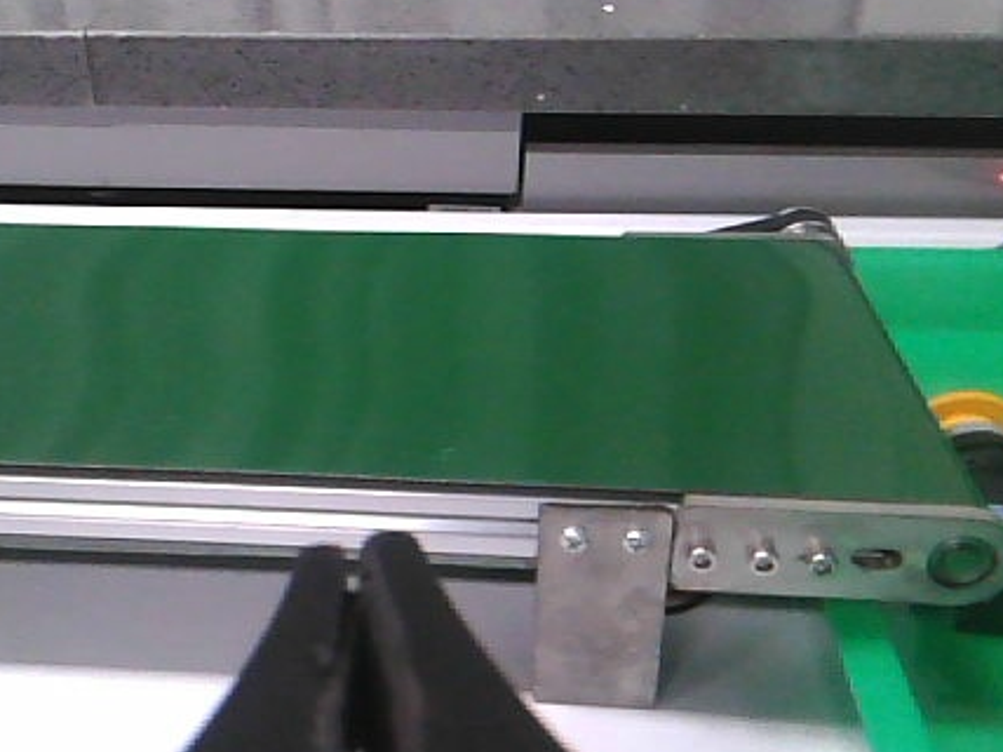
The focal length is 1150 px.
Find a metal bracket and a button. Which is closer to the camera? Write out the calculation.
Metal bracket: pixel (604, 598), depth ≈ 29.9 cm
Button: pixel (994, 440), depth ≈ 36.4 cm
Depths: 29.9 < 36.4
Answer: metal bracket
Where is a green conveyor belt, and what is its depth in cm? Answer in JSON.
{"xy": [238, 353], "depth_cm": 35.6}
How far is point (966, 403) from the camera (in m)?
0.376
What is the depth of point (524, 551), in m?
0.300
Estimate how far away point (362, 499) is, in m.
0.300
